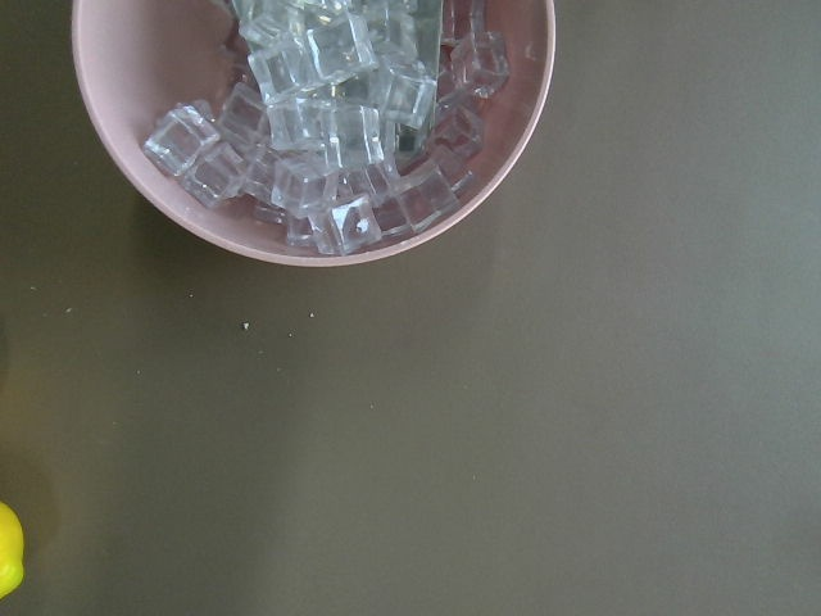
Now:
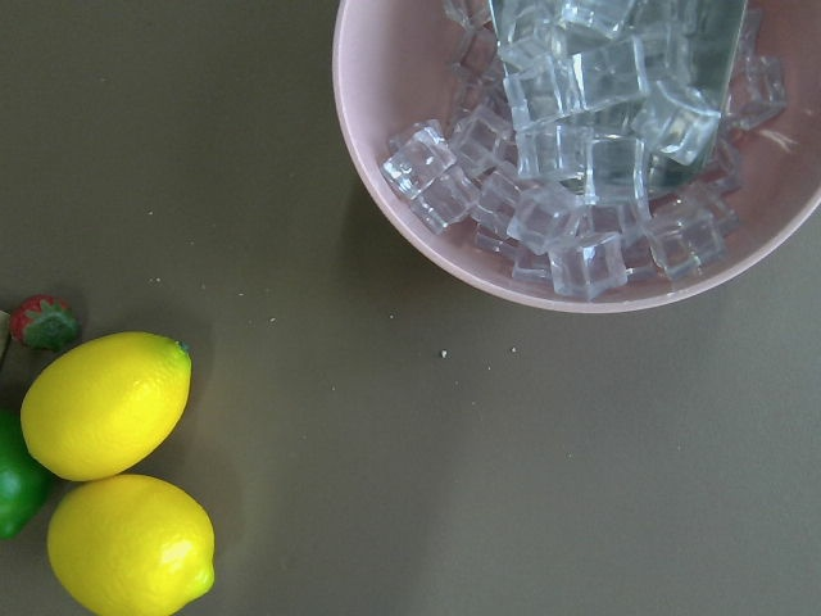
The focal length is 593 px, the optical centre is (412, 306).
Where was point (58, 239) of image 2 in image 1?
out of view
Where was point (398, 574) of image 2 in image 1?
[221, 541]
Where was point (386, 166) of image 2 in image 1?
[149, 145]
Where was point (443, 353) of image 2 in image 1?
[245, 325]
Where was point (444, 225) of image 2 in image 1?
[218, 199]
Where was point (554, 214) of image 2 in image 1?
[304, 181]
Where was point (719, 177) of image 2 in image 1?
[462, 143]
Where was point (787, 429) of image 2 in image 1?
[552, 359]
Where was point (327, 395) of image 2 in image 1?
[133, 379]
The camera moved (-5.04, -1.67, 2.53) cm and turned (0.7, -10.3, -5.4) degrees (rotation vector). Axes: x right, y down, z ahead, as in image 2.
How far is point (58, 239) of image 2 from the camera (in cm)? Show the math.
In image 1: out of view, so can't triangulate
Depth ~ 35.6 cm
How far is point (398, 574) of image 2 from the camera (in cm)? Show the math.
In image 1: (221, 541)
Lens distortion: small
With the camera's turn undone = (221, 541) rotated by (-0.7, 10.3, 5.4) degrees = (312, 526)
Shift in x = 312 - 398 = -86 px
Pixels from centre = 312 - 412 = -100 px
Depth = (focal length * move right - pixels from centre * move ahead) / shift = (593 * (-5.04) - (-100) * 2.53) / (-86) = (-2988.72 - (-253)) / (-86) = -2735.72 / (-86) = 31.8 cm
